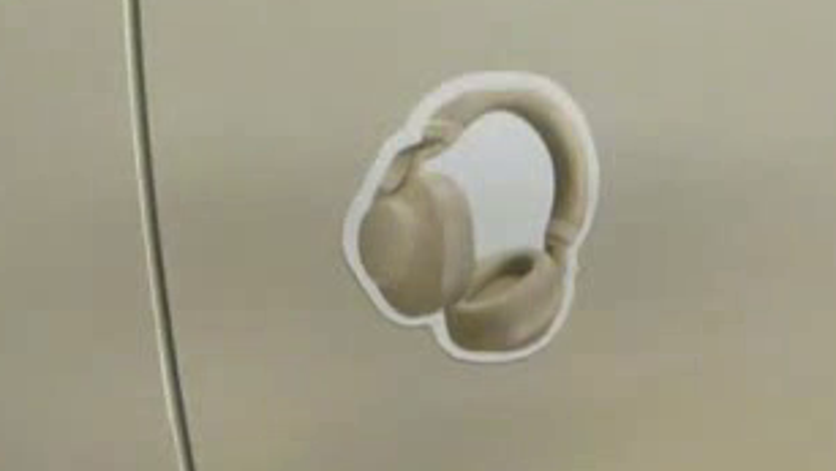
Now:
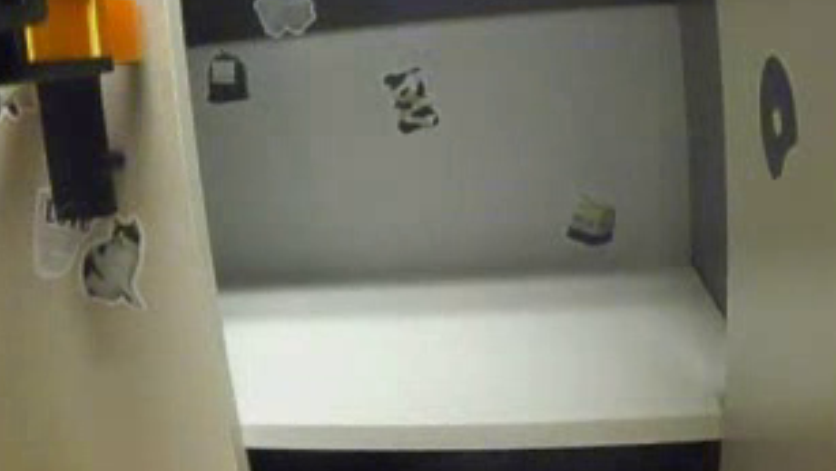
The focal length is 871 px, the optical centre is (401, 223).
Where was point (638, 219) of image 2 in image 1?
out of view
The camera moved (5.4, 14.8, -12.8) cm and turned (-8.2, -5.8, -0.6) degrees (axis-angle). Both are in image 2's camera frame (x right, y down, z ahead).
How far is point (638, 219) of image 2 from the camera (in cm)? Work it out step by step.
In image 1: out of view, so can't triangulate
Estimated depth ≈ 60.5 cm
